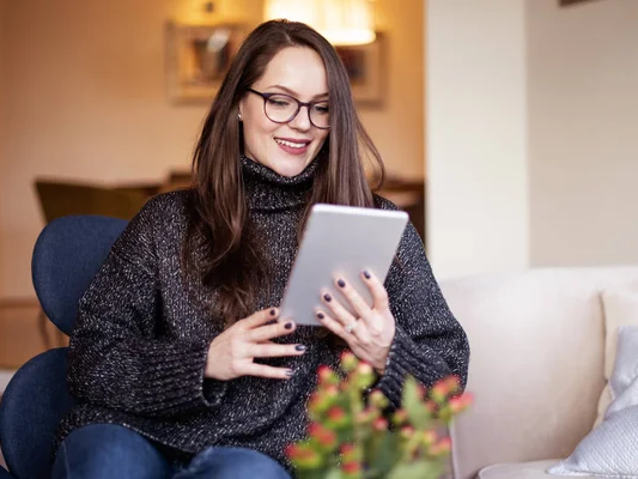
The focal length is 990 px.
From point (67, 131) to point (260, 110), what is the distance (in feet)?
20.1

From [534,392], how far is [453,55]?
178cm

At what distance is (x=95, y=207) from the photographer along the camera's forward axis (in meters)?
5.40

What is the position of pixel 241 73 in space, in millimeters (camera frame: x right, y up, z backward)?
(-147, 314, -1863)

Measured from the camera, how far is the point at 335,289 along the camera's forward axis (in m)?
1.47

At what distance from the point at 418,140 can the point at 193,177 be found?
522cm

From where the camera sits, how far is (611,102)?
11.4ft

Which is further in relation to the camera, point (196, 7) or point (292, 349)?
point (196, 7)

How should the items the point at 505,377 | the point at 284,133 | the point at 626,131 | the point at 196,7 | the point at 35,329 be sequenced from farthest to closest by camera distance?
the point at 196,7, the point at 35,329, the point at 626,131, the point at 505,377, the point at 284,133

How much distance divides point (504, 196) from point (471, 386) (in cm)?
161

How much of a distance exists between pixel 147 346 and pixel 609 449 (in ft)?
2.85

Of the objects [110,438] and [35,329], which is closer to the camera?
[110,438]

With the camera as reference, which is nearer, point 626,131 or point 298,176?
point 298,176

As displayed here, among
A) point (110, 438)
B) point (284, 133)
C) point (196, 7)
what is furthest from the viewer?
point (196, 7)

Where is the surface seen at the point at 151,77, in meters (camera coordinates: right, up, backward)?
(-1.30, 1.26, -7.61)

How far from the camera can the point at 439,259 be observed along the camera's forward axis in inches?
146

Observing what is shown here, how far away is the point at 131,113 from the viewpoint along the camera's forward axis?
7617mm

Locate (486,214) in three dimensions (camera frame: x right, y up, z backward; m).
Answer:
(0.63, 0.09, -3.70)

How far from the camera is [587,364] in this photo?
2.17 m

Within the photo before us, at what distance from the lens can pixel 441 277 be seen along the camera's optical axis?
3.71m

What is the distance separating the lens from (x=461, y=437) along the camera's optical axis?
7.23ft

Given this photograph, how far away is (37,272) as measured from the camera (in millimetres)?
1884

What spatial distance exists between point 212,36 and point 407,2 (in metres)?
1.50
